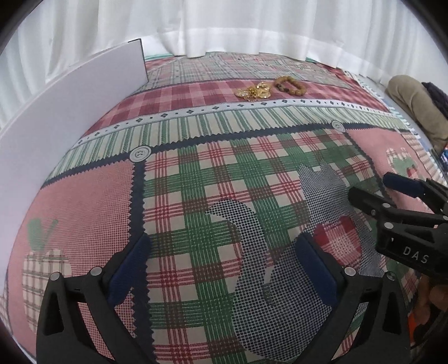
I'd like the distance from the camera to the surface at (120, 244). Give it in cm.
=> Looks like 10.3 centimeters.
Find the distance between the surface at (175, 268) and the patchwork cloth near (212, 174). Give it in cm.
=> ~7.8 centimeters
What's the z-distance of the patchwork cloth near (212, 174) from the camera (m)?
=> I'd estimate 0.140 meters.
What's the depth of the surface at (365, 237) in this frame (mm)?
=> I'd say 102 millimeters.
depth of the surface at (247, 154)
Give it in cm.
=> 15.3 centimeters or so.
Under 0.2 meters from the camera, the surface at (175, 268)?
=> Yep.
